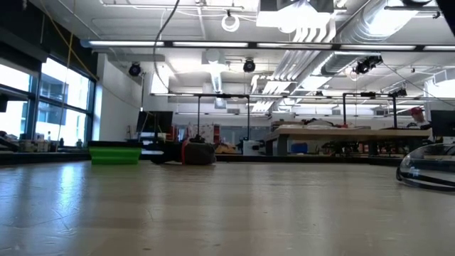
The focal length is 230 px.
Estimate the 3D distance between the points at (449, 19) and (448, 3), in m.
0.025
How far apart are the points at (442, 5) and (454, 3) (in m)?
0.017
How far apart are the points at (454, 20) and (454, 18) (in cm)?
0.3
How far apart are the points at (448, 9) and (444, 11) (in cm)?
0.6
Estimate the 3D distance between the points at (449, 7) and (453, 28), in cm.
3.6
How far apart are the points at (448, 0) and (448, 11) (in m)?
0.016
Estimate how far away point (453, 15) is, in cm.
38.0
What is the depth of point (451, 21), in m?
0.386
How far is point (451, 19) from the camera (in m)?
0.385
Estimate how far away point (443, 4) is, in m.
0.386
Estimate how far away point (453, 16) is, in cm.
38.0
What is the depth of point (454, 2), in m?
0.372
